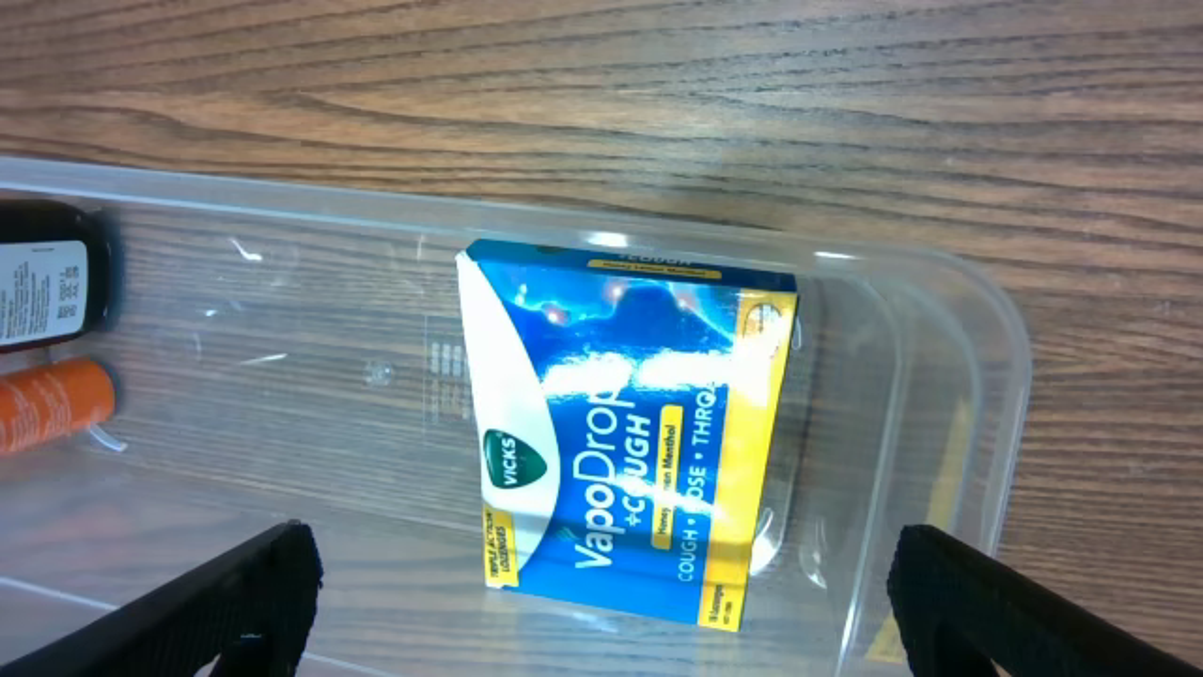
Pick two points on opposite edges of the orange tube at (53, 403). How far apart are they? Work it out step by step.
Physical span ≈ 2.6 cm
Opposite edges: (44, 367), (61, 435)
Span in pixels = √((61 − 44)² + (435 − 367)²) = 70 px
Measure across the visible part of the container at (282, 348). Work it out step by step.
Physical span ≈ 32.9 cm
Opposite edges: (120, 414), (1015, 459)
Span in pixels = √((1015 − 120)² + (459 − 414)²) = 896 px
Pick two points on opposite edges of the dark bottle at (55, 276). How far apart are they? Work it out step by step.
Physical span ≈ 4.9 cm
Opposite edges: (55, 202), (55, 341)
Span in pixels = 341 − 202 = 139 px
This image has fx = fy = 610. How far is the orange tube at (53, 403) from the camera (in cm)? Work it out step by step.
Distance from the camera = focal length × physical span ÷ span in pixels = 610 × 2.6 ÷ 70 = 22.7 cm
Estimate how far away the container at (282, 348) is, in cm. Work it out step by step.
Distance from the camera = focal length × physical span ÷ span in pixels = 610 × 32.9 ÷ 896 = 22.4 cm
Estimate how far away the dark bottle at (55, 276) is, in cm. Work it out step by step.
Distance from the camera = focal length × physical span ÷ span in pixels = 610 × 4.9 ÷ 139 = 21.5 cm
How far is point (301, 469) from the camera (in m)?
0.236
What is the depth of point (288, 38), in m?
0.202
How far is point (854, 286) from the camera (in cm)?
18.3
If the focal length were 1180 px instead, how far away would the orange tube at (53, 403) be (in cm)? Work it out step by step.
Distance from the camera = focal length × physical span ÷ span in pixels = 1180 × 2.6 ÷ 70 = 43.8 cm
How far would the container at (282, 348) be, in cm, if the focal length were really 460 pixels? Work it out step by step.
Distance from the camera = focal length × physical span ÷ span in pixels = 460 × 32.9 ÷ 896 = 16.9 cm
